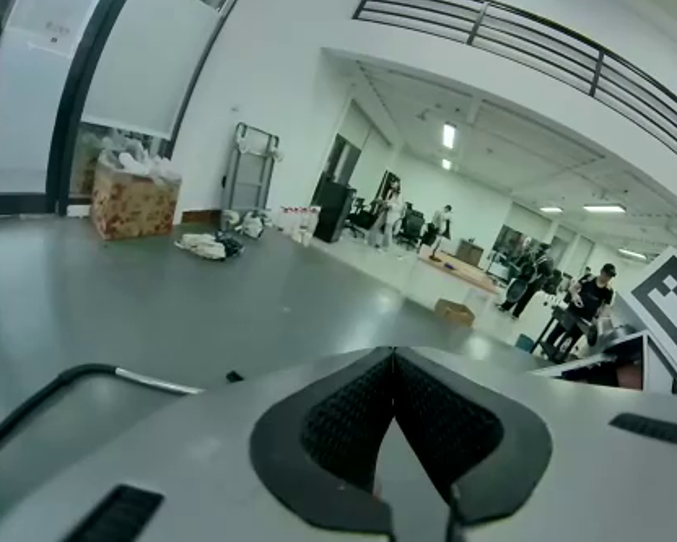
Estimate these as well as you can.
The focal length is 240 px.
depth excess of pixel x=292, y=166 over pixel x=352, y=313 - 122 centimeters.
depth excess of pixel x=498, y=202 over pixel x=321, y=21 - 348 centimeters.
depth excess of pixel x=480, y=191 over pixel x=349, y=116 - 158 centimeters.
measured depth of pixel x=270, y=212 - 318 centimeters.
